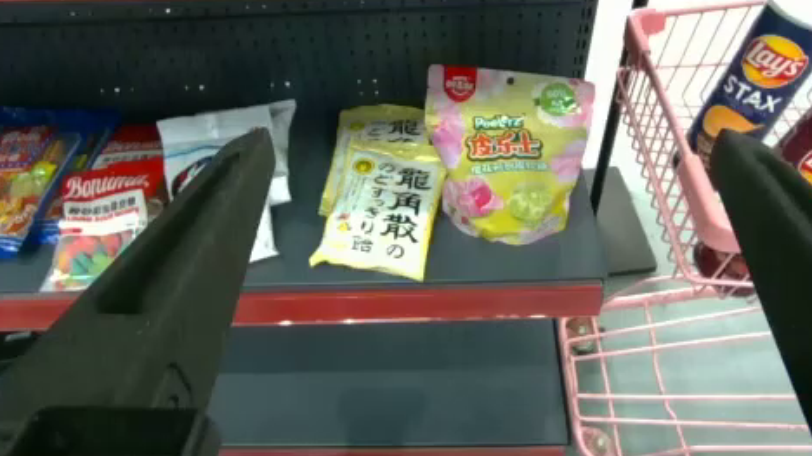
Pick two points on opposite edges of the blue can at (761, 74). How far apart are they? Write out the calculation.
Actual size ~ 6.0 cm
Endpoints: (735, 56), (791, 96)
Apparent size = sqrt((791 - 735)**2 + (96 - 56)**2) = 69 px
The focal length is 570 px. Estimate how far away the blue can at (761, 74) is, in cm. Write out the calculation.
Depth = focal length * actual size / apparent size = 570 * 6.0 / 69 = 49.6 cm
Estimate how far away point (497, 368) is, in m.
0.992
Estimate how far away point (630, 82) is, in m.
0.624
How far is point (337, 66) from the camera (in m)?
0.786
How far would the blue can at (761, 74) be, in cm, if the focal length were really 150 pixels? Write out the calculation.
Depth = focal length * actual size / apparent size = 150 * 6.0 / 69 = 13.0 cm
